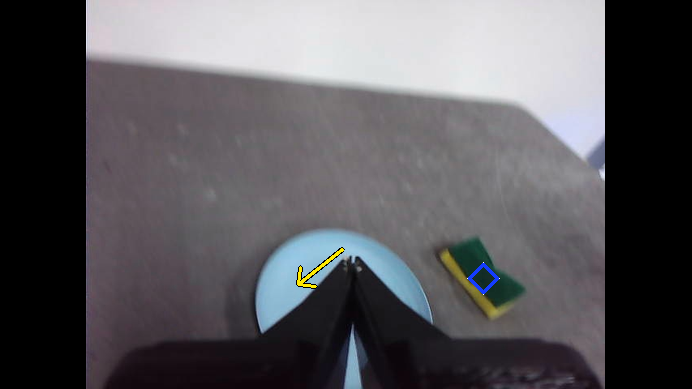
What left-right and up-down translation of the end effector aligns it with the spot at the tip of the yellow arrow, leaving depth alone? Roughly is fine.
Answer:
left: 2 inches, down: 7 inches
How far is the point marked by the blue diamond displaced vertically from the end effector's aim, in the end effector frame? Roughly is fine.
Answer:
down: 8 inches
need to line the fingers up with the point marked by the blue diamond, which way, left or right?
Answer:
right
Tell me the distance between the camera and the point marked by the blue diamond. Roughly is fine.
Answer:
20 inches
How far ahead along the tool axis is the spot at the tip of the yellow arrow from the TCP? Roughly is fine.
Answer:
10 inches
